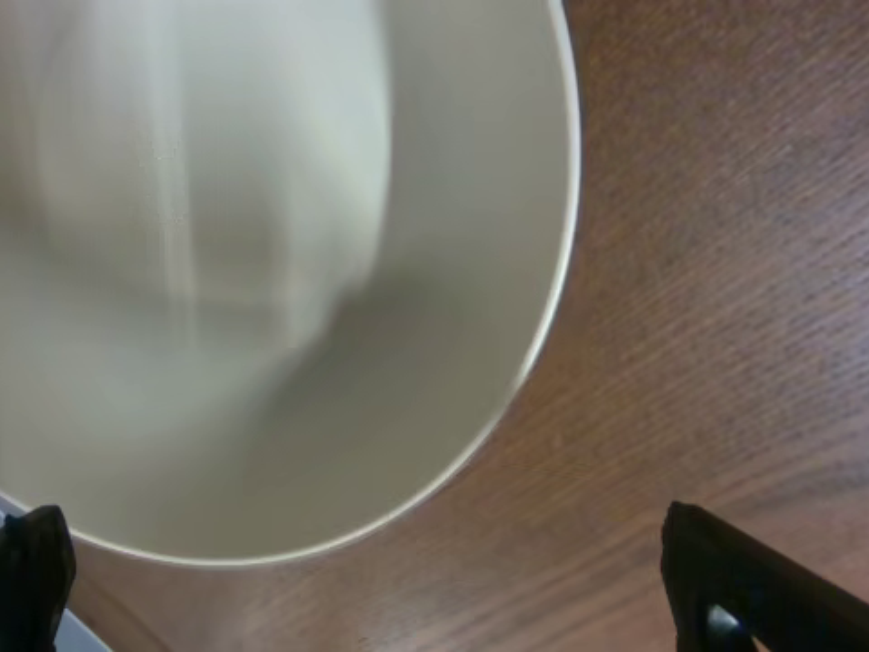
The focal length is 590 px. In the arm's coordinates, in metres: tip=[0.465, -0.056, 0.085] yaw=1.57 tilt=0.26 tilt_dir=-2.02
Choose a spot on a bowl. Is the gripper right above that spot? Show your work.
Bowl: pixel (196, 254)
Where the gripper would land: (420, 356)
Error right in the image ≈ -0.073 m
Error up in the image ≈ 0.025 m
Image right, in the arm's axes = (cos(yaw), sin(yaw)) = (cos(1.57), sin(1.57)) = (0.001, 1.000)
Image up, in the arm's axes = (-sin(yaw), cos(yaw)) = (-1.000, 0.001)
Move = error right × image right + error up × image up = -0.073 × (0.001, 1.000) + 0.025 × (-1.000, 0.001) = (-0.025, -0.073) m
Target = tip + move = (0.465, -0.056) + (-0.025, -0.073) = (0.440, -0.129) m
Length of the move = √((-0.025)² + (-0.073)²) = 0.077 m
Lined up (within 0.02 m)? 0.077 ≥ 0.02, so no
